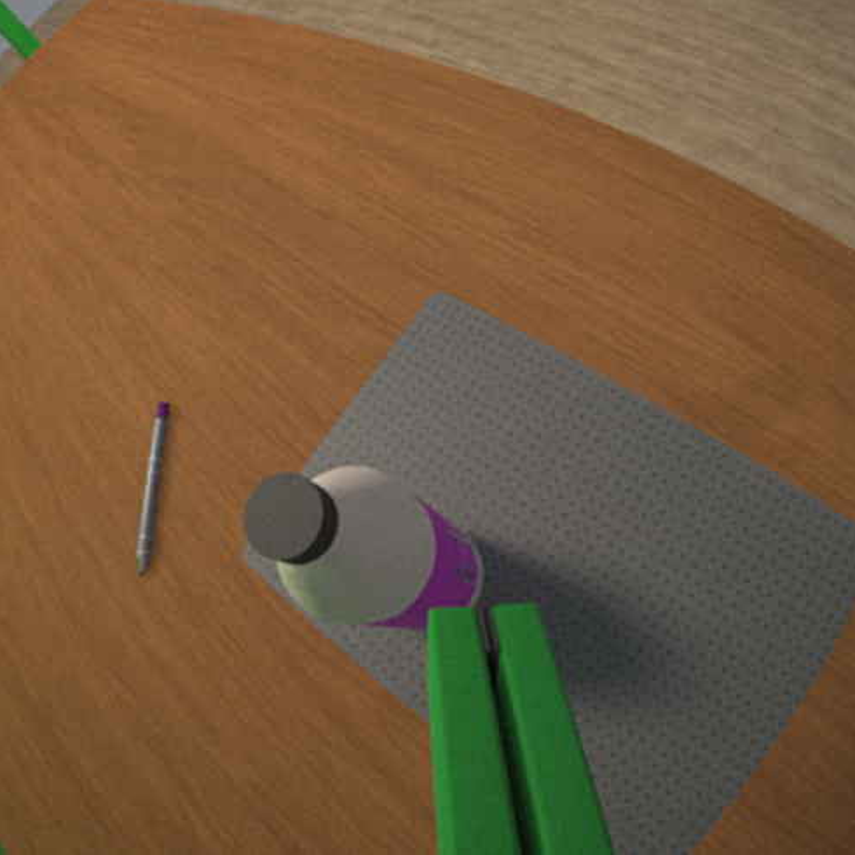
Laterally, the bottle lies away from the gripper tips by 2.8 cm left.
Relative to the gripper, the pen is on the left.
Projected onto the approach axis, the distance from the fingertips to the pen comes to 30.2 cm.
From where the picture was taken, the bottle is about 21.8 cm away.
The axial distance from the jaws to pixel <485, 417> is 26.5 cm.
